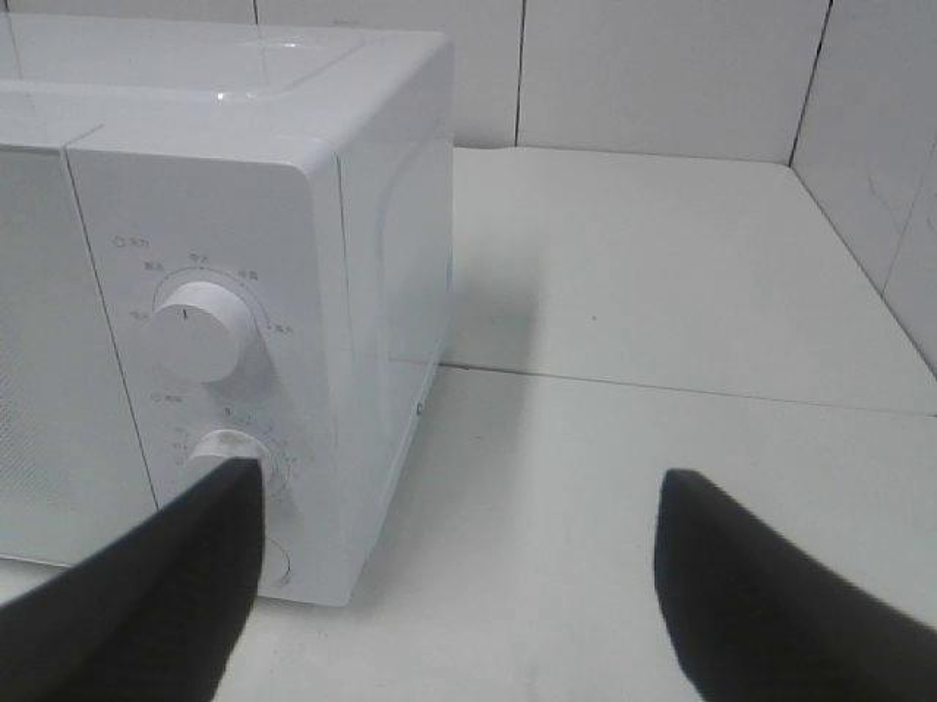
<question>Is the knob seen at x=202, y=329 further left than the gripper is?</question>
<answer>yep</answer>
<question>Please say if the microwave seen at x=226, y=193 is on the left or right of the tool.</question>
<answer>left</answer>
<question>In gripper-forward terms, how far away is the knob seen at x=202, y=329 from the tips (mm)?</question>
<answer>160 millimetres</answer>
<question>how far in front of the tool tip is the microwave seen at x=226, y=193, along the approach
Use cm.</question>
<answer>16.4 centimetres</answer>
